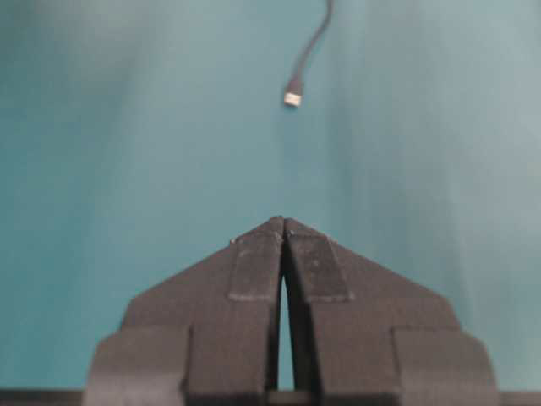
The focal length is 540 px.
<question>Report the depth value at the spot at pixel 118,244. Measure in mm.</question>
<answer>408 mm</answer>
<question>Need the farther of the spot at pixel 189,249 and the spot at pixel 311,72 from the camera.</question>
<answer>the spot at pixel 311,72</answer>
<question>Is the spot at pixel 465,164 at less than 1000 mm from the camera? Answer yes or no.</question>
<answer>yes</answer>
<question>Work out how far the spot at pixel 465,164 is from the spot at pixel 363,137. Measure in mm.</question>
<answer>86 mm</answer>
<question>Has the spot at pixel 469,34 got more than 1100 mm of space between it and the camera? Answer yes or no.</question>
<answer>no</answer>
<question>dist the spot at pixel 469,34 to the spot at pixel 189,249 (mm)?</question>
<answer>344 mm</answer>
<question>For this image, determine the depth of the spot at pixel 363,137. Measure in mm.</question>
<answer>458 mm</answer>
